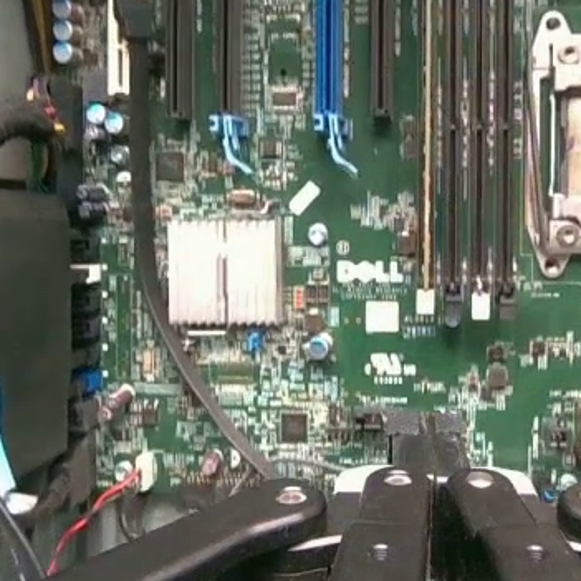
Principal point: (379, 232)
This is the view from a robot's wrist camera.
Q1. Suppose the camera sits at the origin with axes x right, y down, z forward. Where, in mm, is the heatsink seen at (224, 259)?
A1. -62, 10, 261

